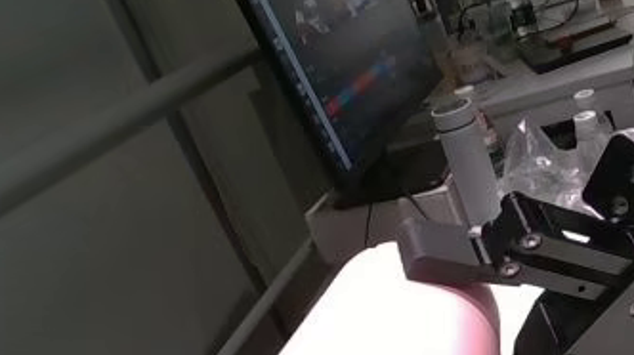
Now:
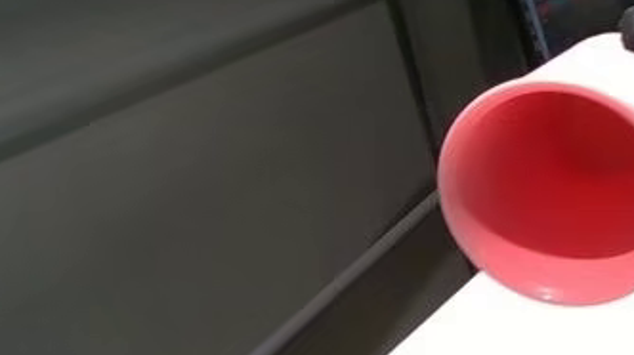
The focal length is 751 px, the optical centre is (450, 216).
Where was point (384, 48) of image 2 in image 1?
[172, 166]
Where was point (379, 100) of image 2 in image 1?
[175, 221]
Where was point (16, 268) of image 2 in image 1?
out of view
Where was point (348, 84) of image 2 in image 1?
[136, 213]
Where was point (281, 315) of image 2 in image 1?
out of view
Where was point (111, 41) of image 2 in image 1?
out of view
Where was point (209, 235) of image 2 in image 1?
out of view
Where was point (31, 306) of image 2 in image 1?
out of view
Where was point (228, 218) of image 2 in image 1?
out of view
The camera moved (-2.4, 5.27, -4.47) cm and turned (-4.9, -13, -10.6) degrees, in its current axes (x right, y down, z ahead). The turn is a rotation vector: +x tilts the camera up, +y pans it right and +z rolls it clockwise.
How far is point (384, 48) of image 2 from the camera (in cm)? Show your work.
Same point in image 1: (172, 166)
Lens distortion: small
Without the rotation = (172, 166) rotated by (4.9, 13, 10.6) degrees = (370, 72)
Shift in y = 72 - 48 = 24 px
Pixels from centre = 72 - 216 = -144 px
Depth = (focal length * move down - pixels from centre * move ahead) / shift = (751 * 5.27 - (-144) * (-4.47)) / 24 = (3957.77 - 643.68) / 24 = 3314.09 / 24 = 138.1 cm
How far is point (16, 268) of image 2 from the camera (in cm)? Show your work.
Same point in image 1: out of view, so can't triangulate
Estimated depth ~ 80.8 cm
